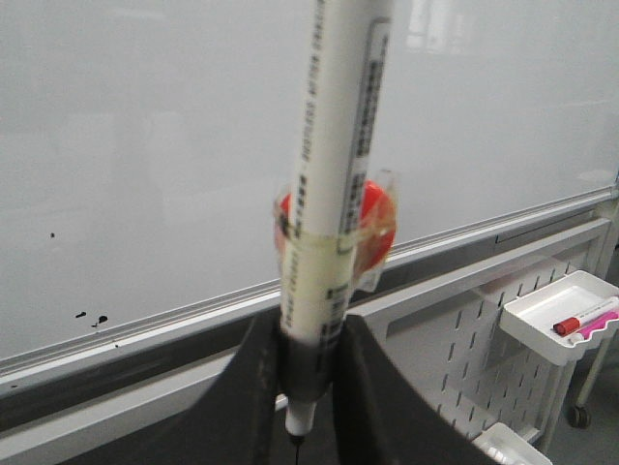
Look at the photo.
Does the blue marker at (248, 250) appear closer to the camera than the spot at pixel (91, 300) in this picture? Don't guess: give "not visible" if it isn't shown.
not visible
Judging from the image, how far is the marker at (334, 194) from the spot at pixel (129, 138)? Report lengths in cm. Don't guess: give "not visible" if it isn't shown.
~18.0 cm.
